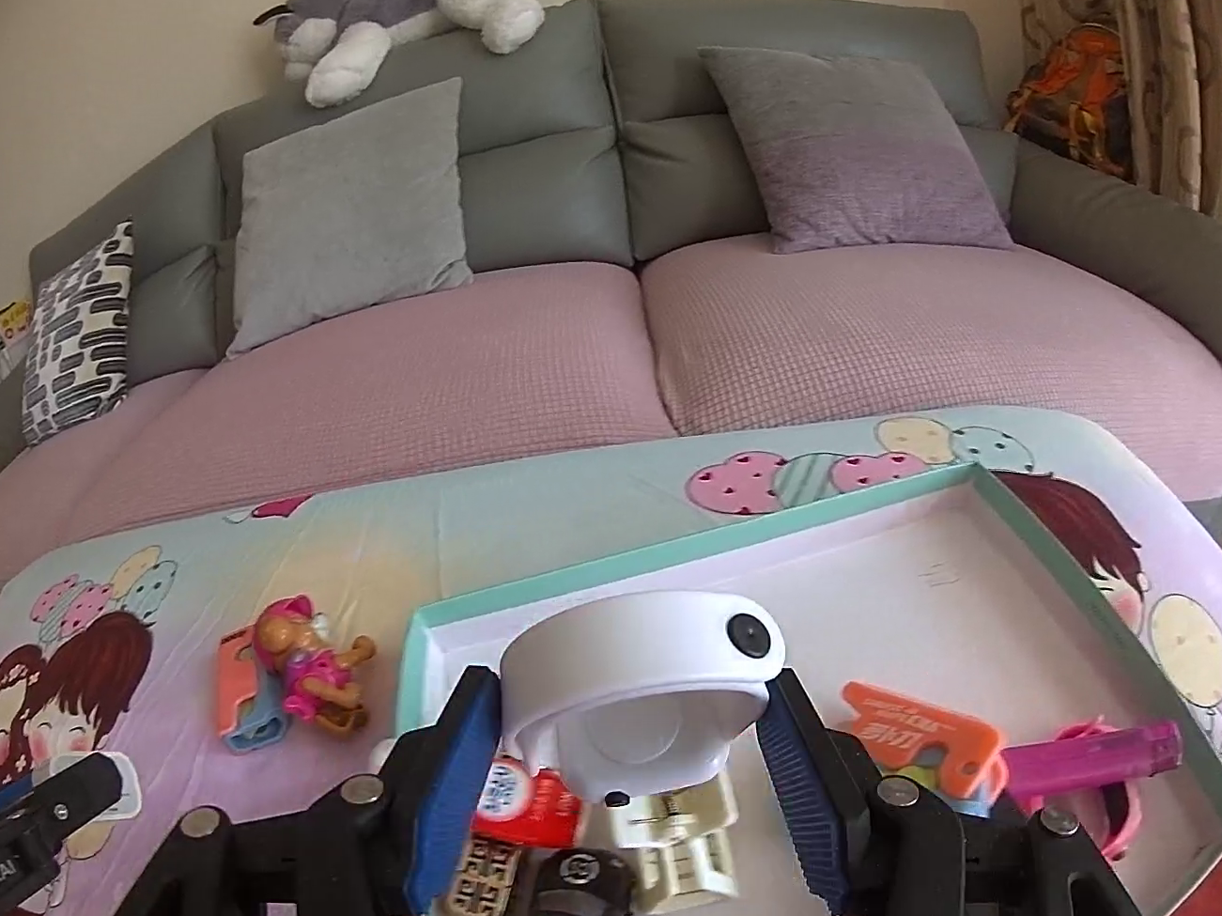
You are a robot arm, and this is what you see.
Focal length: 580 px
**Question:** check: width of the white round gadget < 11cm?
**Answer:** Yes

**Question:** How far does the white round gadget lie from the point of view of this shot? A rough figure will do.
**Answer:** Approximately 9cm

